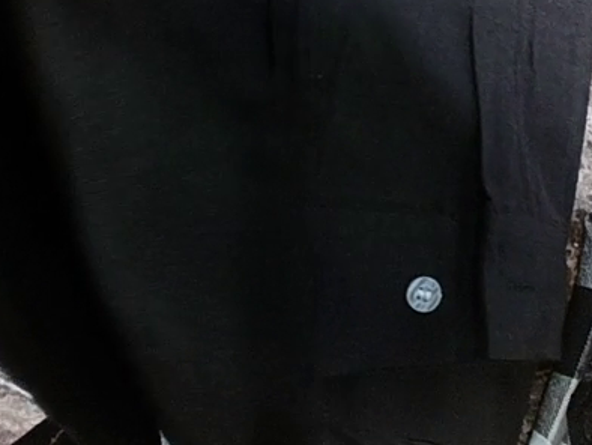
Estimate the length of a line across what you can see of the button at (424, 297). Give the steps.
Physical span ≈ 1.2 cm
Endpoints: (424, 275), (424, 313)
Apparent span = 313 - 275 = 38 px
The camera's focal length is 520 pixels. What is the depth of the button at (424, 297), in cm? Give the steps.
Distance from the camera = focal length * physical span / apparent span = 520 * 1.2 / 38 = 16.4 cm
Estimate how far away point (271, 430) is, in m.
0.141
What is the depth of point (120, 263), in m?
0.131
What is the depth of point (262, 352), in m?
0.142
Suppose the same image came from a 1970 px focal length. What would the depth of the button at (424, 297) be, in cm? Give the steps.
Distance from the camera = focal length * physical span / apparent span = 1970 * 1.2 / 38 = 62.2 cm
